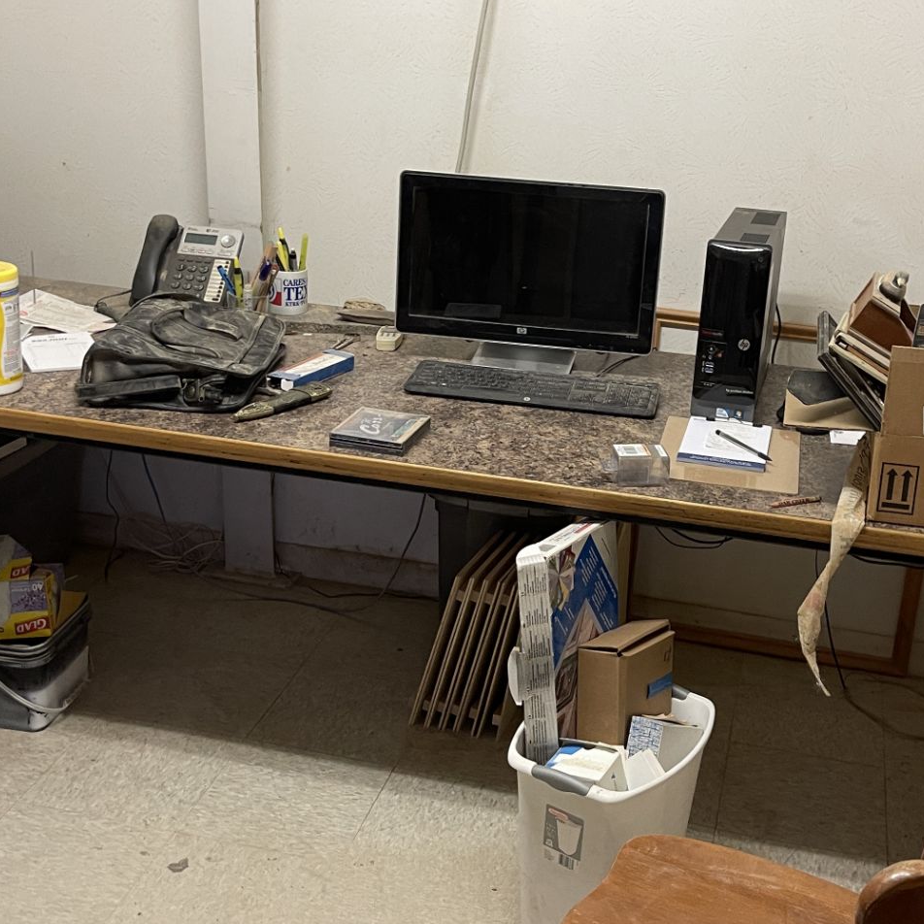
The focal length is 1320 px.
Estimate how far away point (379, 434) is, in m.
2.246
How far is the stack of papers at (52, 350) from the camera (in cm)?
259.0
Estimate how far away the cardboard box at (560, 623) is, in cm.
198.3
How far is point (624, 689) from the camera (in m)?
2.066
